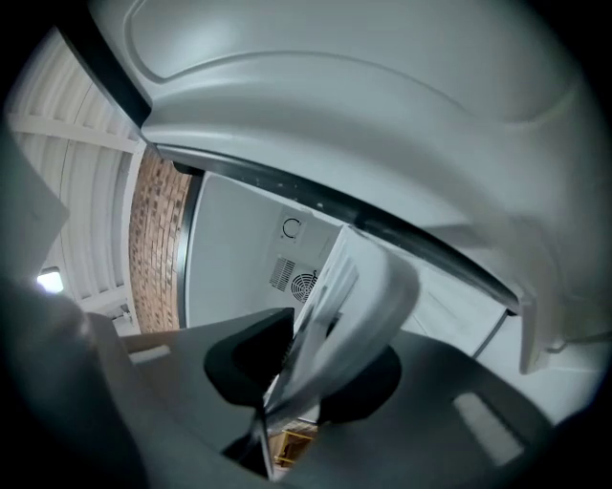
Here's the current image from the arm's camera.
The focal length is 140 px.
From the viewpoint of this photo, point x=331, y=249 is 327 millimetres away.
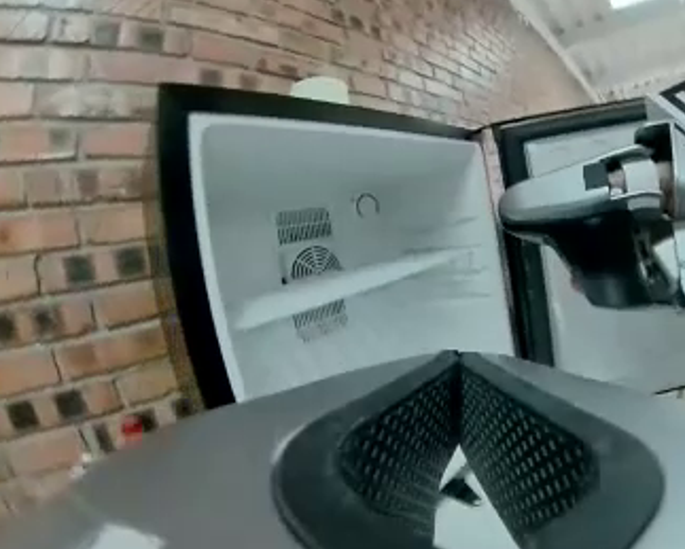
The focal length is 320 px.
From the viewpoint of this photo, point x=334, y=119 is 272 millimetres away.
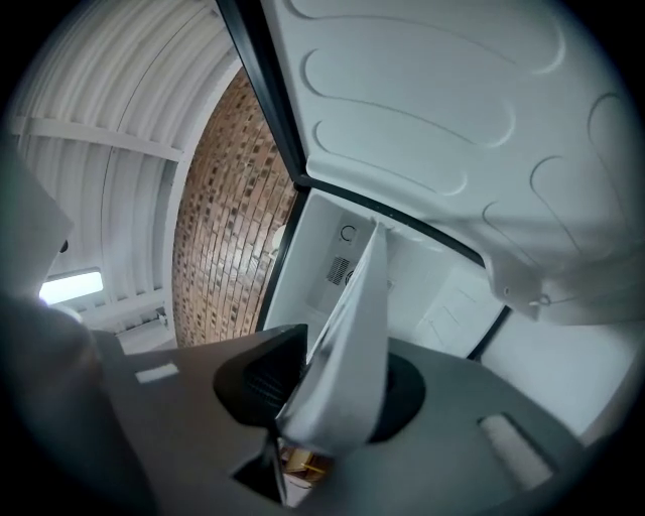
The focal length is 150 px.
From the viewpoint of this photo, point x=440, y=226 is 129 millimetres away.
